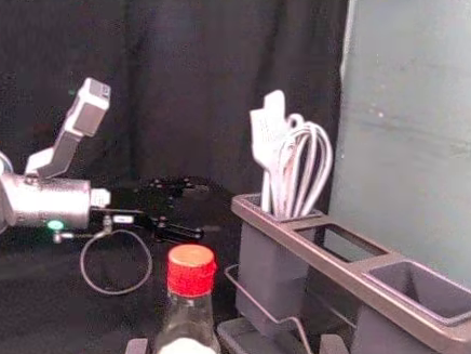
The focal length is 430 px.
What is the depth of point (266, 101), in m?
0.424
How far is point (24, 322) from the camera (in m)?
0.472
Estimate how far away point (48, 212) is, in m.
0.458
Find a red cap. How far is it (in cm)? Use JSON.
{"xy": [190, 262], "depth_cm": 26.3}
